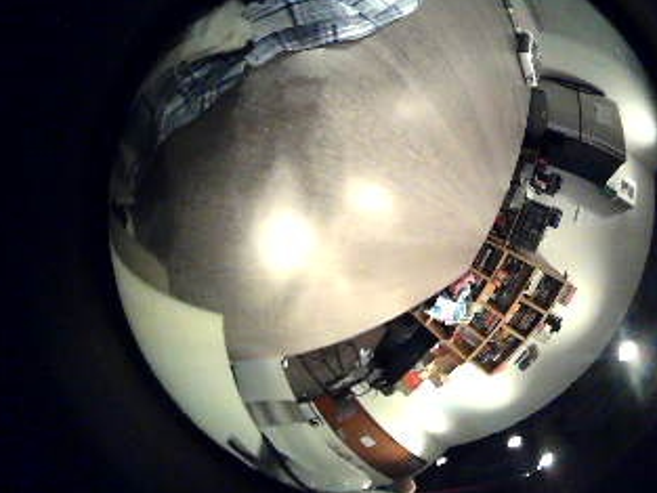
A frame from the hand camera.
From the spot at pixel <513, 212>, how far is the spot at pixel <504, 244> (millimeters)? No need to be exact. Tell me briefly.
Answer: 476mm
The spot at pixel <483, 116> is how far from the spot at pixel <326, 233> (millimeters)? No need to be exact. Answer in a sentence.
Answer: It comes to 263mm.
How far from the camera would you say the spot at pixel <513, 212> is (millimeters)? No need to be exact. Answer in a sentence.
Answer: It's 926mm away.
